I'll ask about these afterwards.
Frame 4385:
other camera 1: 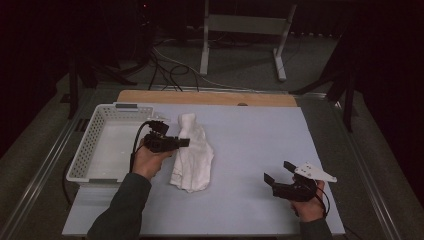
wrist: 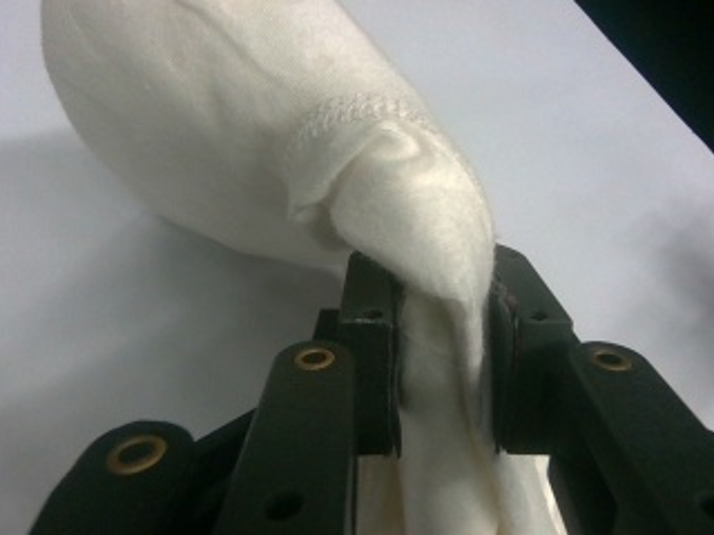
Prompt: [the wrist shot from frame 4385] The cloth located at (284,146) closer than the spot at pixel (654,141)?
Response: yes

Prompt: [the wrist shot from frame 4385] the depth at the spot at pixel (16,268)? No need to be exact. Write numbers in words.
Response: eighteen centimetres

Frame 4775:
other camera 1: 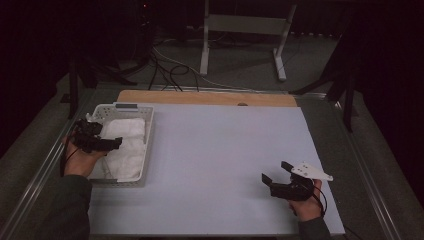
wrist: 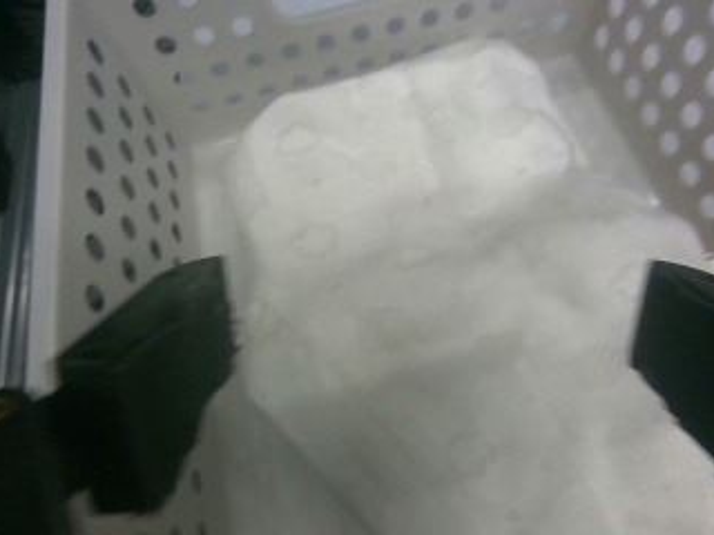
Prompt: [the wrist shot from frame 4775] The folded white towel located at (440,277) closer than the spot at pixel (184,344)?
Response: no

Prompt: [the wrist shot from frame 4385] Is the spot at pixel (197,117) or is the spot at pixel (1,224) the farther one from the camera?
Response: the spot at pixel (1,224)

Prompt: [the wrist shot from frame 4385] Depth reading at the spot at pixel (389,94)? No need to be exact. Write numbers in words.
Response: ten centimetres

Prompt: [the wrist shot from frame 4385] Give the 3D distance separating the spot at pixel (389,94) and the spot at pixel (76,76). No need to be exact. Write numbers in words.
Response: seven centimetres

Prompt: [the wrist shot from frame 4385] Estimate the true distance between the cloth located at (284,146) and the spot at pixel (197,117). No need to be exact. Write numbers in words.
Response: two centimetres

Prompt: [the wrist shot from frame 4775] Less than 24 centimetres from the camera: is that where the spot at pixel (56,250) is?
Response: yes

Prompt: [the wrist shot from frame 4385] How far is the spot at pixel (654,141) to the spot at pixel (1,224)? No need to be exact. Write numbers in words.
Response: forty-six centimetres

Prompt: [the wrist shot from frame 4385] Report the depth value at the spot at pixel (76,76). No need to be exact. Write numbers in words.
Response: eleven centimetres

